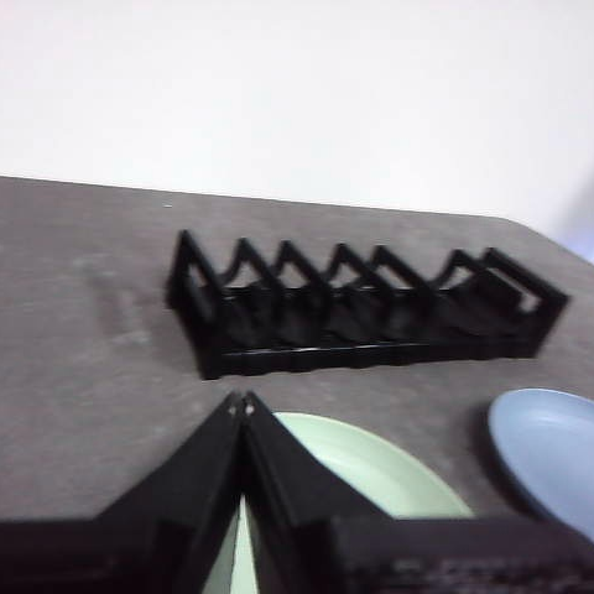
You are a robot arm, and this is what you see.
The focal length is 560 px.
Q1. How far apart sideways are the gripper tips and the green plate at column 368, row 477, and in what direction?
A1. 8.8 centimeters to the right

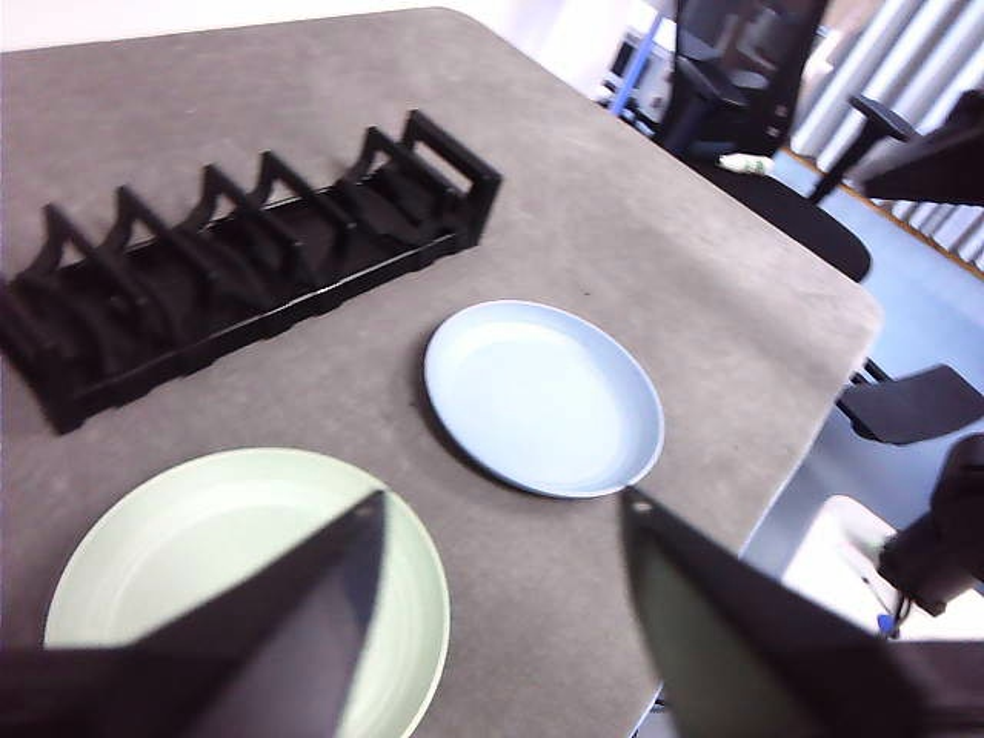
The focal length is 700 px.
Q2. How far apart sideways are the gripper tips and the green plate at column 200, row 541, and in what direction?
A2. 17.6 centimeters to the left

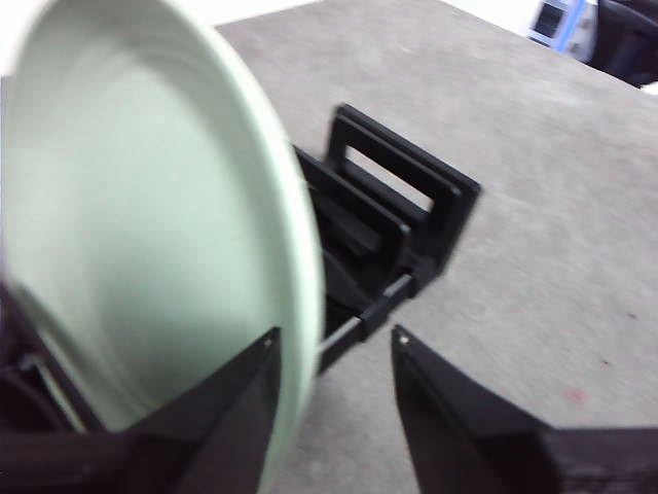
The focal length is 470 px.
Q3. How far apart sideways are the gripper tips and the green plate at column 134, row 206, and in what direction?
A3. 8.2 centimeters to the left

